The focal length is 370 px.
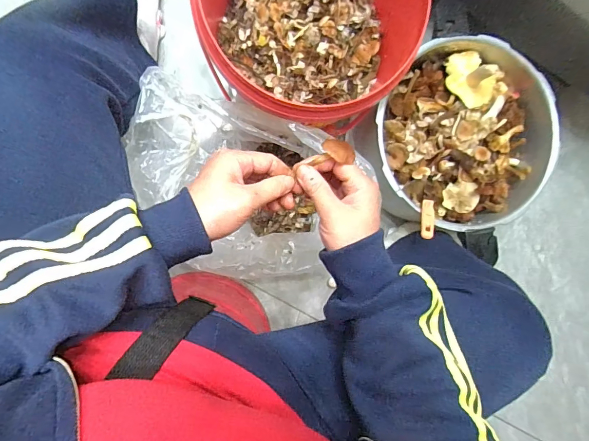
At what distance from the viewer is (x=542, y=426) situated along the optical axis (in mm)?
900

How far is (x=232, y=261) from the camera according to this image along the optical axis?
0.615 m

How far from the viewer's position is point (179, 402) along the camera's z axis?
0.756ft

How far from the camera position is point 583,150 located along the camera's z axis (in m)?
0.837

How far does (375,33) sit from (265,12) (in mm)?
199

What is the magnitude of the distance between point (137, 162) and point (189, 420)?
0.411 meters

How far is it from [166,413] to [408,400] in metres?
0.218

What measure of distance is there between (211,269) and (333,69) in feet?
1.352

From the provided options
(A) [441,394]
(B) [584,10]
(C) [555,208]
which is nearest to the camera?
(A) [441,394]

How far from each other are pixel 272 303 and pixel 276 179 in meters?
0.536

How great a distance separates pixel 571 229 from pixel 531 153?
0.974 feet

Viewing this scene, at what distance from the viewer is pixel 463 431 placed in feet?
1.059

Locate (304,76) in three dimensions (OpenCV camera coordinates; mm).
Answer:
(18, -259, 661)

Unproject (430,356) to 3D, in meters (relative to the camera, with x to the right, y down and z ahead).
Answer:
(0.126, 0.125, 0.341)

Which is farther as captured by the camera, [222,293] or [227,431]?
[222,293]

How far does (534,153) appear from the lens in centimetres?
69.3

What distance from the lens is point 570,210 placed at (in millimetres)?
850

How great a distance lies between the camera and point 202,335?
0.363 metres

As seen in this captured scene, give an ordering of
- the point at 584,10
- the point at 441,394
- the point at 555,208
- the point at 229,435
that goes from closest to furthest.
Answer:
the point at 229,435 < the point at 441,394 < the point at 584,10 < the point at 555,208

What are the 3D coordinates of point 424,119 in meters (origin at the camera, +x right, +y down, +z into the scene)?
(0.237, -0.185, 0.669)

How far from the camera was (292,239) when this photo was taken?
0.630 m

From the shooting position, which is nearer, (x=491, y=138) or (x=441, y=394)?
(x=441, y=394)

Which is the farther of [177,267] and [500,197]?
[177,267]
